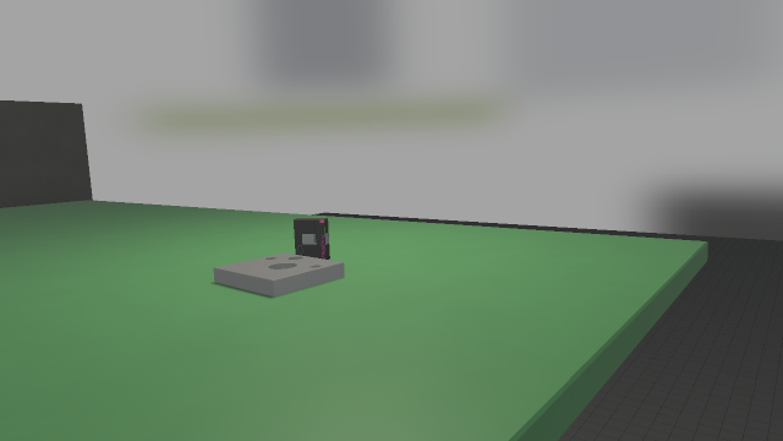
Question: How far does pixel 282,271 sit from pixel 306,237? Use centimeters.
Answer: 13.7

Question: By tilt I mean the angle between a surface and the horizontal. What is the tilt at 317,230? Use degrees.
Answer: 90

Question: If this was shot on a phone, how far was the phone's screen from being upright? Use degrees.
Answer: 8

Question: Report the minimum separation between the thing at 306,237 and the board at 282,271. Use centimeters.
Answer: 3.2

